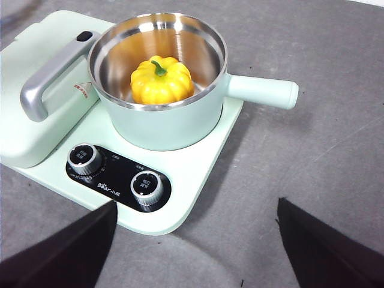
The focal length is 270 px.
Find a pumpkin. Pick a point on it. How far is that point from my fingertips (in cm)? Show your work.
Where the fingertips would meet: pixel (199, 208), depth ≈ 12.3 cm
Pumpkin: pixel (161, 79), depth ≈ 33.1 cm
Ahead = object depth − fingertip depth = 33.1 − 12.3 = 20.8 cm
Right of the fingertips ≈ -4.5 cm
Down from the fingertips ≈ -10.7 cm
Straight-line distance = √(ahead² + right² + down²) = √(20.8² + (-4.5)² + (-10.7)²) = 23.8 cm
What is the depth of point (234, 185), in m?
0.365
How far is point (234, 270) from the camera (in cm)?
30.9
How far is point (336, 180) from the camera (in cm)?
36.6
